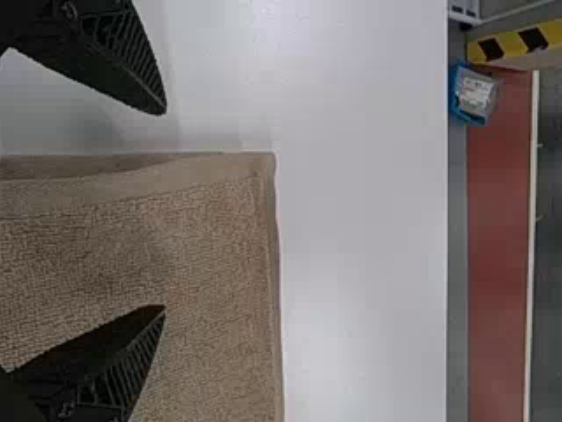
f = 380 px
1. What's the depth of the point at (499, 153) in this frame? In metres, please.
I'd say 2.152 metres.
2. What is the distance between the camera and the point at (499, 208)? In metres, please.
Roughly 2.208 metres.
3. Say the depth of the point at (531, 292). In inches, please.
103.1 inches or so.
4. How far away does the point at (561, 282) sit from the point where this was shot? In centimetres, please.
It's 300.8 centimetres away.
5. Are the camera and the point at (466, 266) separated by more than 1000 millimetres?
Yep
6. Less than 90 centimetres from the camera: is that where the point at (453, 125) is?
Nope
